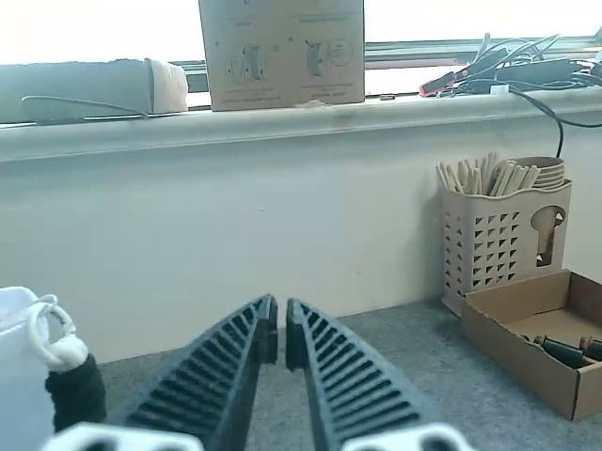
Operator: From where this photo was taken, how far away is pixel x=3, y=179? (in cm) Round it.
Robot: Around 42 cm
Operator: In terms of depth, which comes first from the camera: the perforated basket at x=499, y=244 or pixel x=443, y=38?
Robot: The perforated basket at x=499, y=244
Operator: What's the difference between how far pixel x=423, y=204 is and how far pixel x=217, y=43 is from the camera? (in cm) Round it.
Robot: Around 14 cm
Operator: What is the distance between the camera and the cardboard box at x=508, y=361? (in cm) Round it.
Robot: Around 43 cm
